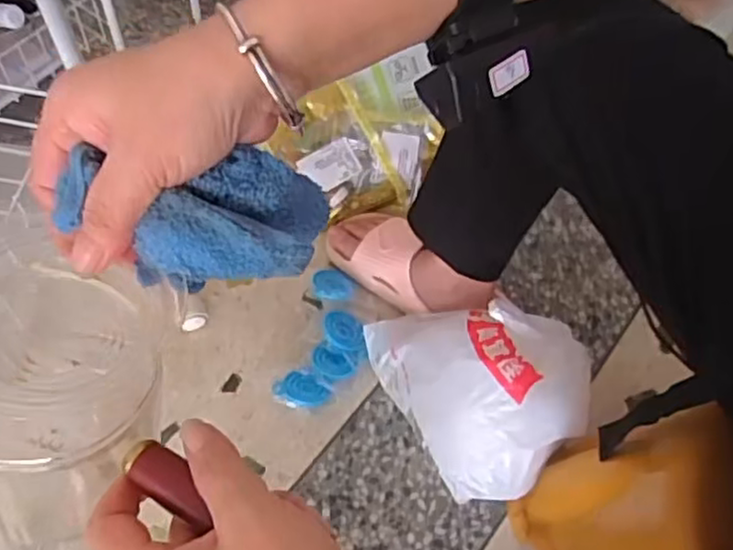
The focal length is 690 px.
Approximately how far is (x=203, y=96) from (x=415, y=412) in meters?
0.519

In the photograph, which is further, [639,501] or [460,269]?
[460,269]

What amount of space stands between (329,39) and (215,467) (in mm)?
181

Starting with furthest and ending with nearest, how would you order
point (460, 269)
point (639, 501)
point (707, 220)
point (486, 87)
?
point (460, 269) > point (639, 501) > point (707, 220) > point (486, 87)

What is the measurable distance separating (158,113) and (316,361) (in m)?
0.551

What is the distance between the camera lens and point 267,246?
0.293 metres

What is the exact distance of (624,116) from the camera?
1.620 feet

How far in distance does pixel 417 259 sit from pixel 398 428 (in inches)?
7.64

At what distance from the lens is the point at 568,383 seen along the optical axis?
689 mm

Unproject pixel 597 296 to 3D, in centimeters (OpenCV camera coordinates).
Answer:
(30.2, 2.8, 89.9)

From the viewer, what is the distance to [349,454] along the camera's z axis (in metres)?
0.767

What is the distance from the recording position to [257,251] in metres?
0.293

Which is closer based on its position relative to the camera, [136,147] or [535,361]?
[136,147]

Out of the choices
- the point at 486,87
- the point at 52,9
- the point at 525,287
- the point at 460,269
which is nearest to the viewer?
the point at 486,87

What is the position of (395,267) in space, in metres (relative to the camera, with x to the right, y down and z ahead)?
(0.035, -0.009, 0.818)

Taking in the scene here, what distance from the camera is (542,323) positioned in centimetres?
71.9

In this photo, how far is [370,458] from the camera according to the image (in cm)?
76.8

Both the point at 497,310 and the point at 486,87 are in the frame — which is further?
the point at 497,310

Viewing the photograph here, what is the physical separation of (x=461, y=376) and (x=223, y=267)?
419mm

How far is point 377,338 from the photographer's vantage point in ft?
2.643

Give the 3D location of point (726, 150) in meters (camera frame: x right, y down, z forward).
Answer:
(0.258, -0.089, 0.493)

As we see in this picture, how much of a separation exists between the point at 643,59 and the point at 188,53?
0.341 m

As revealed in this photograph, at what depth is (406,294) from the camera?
2.694 ft
